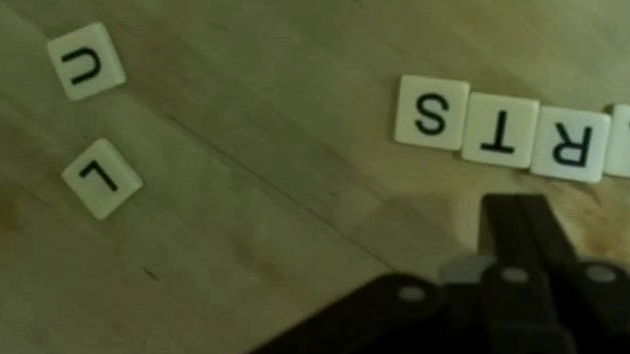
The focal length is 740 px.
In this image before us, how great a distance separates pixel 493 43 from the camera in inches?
7.60

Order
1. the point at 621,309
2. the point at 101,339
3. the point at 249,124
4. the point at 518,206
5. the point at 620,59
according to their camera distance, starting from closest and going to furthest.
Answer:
the point at 621,309, the point at 518,206, the point at 620,59, the point at 249,124, the point at 101,339

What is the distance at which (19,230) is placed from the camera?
0.246m

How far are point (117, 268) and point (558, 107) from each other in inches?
5.68

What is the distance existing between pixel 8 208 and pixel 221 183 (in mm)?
74

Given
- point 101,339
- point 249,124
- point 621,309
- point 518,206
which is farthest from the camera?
point 101,339

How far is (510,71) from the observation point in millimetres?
193

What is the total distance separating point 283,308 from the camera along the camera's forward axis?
22.9cm

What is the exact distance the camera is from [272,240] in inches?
8.81

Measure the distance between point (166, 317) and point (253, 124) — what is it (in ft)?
0.233

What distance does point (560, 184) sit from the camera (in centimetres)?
19.7

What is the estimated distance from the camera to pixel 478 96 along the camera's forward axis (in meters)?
0.194

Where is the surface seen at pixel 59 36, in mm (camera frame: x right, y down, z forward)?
(-75, -42, 226)

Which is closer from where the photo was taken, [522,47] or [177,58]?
[522,47]

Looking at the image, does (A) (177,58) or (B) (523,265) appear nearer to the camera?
(B) (523,265)

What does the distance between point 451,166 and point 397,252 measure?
0.030m

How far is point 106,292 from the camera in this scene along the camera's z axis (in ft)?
0.799

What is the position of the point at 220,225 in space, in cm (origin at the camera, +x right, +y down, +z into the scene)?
(-2.8, 1.5, 22.7)

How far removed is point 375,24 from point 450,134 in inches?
1.44

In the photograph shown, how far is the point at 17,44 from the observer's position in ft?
0.755

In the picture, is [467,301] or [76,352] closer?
[467,301]

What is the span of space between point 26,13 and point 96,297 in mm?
91

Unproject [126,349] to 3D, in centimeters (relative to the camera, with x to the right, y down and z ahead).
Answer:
(-6.1, 5.6, 24.7)
